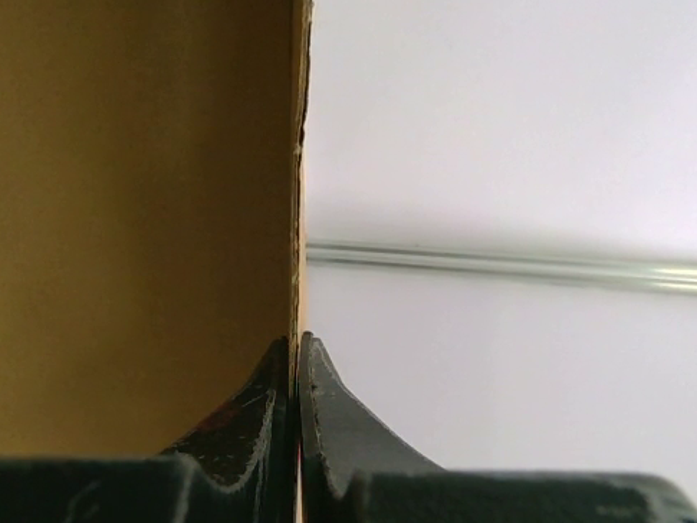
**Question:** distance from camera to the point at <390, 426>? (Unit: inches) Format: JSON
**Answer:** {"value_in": 26.7}

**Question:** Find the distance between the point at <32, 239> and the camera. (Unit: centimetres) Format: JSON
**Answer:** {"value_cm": 17.5}

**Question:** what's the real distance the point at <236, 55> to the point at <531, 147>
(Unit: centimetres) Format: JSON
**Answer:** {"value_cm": 59.3}

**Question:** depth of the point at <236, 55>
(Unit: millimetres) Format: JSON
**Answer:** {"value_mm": 170}

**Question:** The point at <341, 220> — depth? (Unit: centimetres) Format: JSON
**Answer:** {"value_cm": 84.1}

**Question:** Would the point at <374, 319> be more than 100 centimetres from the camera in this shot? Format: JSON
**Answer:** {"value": false}

